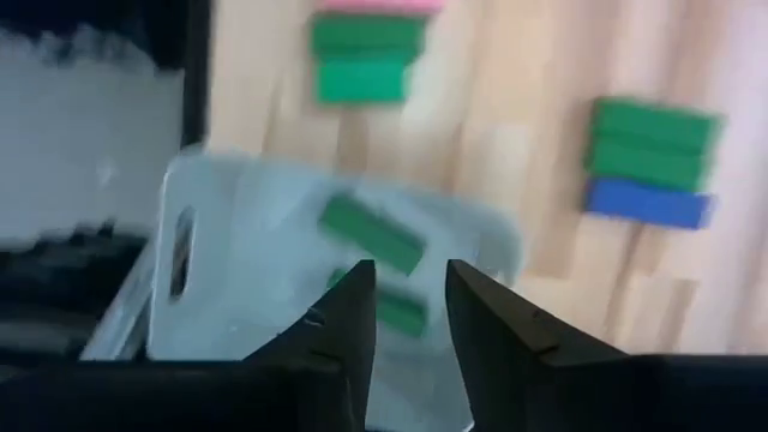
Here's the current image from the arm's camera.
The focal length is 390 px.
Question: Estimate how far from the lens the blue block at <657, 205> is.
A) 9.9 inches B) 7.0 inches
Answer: A)

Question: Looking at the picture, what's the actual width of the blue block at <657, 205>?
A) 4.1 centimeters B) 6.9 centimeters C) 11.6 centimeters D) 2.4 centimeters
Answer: D)

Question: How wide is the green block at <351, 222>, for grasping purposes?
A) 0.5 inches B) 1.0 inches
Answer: B)

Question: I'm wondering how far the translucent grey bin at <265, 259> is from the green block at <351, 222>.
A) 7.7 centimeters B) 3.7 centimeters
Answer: A)

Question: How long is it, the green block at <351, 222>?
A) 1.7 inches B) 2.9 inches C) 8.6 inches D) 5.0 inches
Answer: B)

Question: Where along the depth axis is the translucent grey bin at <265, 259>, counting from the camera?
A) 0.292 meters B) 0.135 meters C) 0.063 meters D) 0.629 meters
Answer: A)

